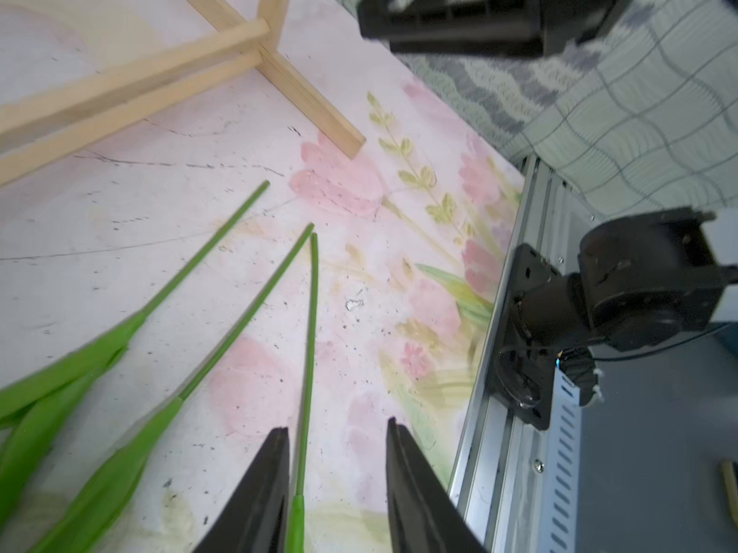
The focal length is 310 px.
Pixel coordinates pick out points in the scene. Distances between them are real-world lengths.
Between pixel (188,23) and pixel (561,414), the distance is 528 mm.
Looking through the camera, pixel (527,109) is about 510 mm away.
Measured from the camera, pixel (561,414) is 341 mm away.
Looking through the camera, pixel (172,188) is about 225 mm away.
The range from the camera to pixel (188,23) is 290 mm.
